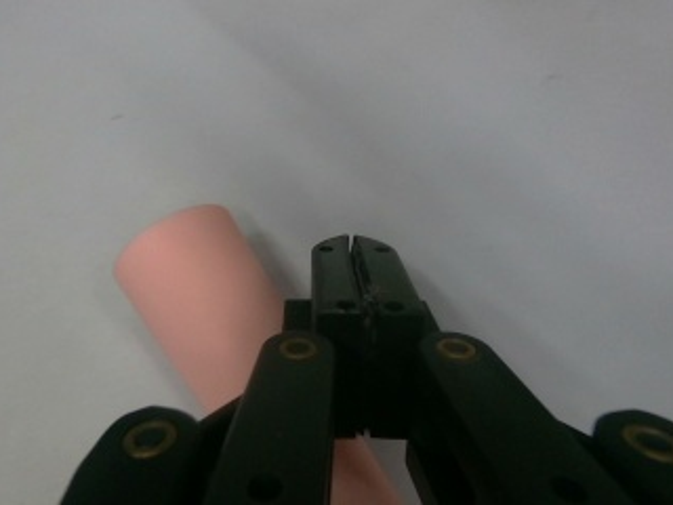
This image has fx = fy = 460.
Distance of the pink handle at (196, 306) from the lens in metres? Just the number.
0.094

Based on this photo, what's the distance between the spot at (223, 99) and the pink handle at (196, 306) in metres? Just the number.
0.071

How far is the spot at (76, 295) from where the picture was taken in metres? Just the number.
0.116

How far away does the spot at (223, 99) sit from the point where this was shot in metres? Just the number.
0.136

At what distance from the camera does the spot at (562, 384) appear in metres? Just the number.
0.124

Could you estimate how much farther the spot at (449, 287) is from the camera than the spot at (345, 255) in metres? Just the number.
0.031

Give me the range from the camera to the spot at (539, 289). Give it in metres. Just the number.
0.130

